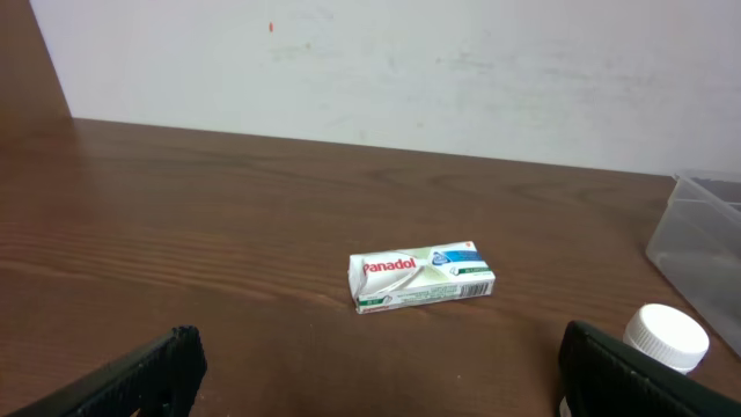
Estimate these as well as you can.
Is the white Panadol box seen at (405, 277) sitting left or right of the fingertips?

right

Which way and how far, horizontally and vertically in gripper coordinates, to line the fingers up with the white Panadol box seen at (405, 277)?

0.03 m to the right, 0.12 m down

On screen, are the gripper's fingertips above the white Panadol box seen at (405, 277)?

no

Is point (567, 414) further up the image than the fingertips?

no

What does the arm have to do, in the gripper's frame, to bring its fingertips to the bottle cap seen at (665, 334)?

0.14 m to the right, 0.06 m down, 0.06 m forward

